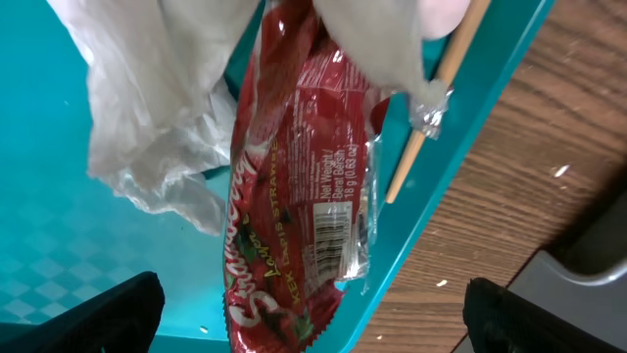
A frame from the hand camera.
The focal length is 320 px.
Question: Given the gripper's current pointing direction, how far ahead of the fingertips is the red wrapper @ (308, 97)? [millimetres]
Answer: approximately 30 mm

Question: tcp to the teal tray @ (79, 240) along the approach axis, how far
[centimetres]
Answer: approximately 5 cm

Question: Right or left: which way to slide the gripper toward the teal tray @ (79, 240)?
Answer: left

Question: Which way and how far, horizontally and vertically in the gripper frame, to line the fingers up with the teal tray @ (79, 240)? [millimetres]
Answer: left by 113 mm; down by 23 mm

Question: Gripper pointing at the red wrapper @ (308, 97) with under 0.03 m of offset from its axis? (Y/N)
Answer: N

